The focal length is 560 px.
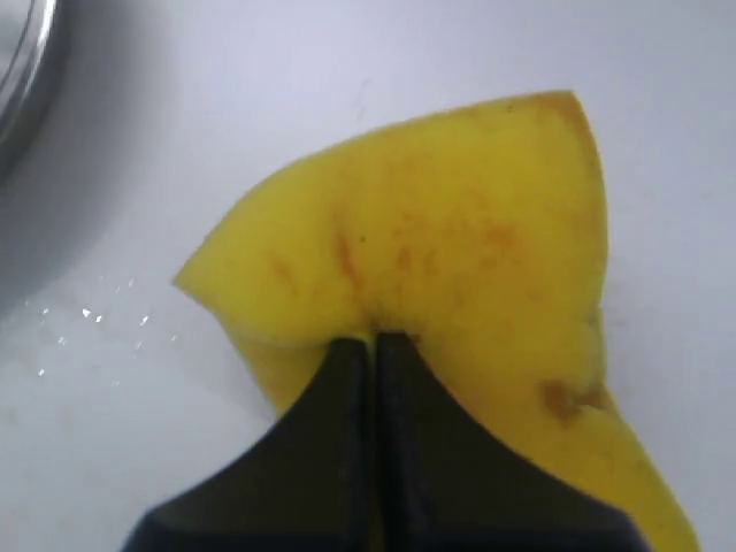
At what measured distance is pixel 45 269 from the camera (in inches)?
7.36

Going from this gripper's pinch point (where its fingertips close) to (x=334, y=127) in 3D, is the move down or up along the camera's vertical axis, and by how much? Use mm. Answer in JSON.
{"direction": "up", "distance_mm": 73}

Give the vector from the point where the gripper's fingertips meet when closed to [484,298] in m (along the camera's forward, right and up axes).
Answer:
(0.010, 0.026, 0.021)

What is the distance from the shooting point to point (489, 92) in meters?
0.183

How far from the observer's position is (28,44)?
0.164 metres

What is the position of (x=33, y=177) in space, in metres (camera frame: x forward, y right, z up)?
(0.194, -0.113, 0.025)

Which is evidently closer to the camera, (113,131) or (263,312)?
(263,312)

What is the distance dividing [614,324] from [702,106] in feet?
0.238

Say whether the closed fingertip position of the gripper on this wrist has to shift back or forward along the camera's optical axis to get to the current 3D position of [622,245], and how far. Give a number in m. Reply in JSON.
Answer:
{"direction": "forward", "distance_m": 0.049}

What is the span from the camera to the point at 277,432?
0.257 feet

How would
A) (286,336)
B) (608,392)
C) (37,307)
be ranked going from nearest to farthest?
(286,336), (608,392), (37,307)

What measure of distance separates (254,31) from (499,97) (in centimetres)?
8.7

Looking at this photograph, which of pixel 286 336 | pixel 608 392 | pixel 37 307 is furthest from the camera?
pixel 37 307

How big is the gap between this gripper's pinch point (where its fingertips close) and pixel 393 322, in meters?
0.017

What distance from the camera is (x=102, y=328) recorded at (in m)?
0.181

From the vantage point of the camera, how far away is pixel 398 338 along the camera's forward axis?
4.52 inches

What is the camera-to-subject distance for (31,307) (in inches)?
7.27

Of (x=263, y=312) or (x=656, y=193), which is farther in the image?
(x=656, y=193)

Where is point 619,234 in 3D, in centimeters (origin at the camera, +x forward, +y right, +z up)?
(16.9, 7.5, 0.5)

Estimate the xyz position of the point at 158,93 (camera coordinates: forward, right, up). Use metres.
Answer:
(0.196, -0.072, 0.054)

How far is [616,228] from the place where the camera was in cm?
16.9

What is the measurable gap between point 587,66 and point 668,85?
2.5 centimetres

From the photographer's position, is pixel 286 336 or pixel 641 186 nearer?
pixel 286 336

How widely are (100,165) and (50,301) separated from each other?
0.157 feet

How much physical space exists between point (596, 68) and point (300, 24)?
0.098 metres

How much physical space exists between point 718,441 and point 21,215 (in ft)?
0.734

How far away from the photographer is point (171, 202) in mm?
187
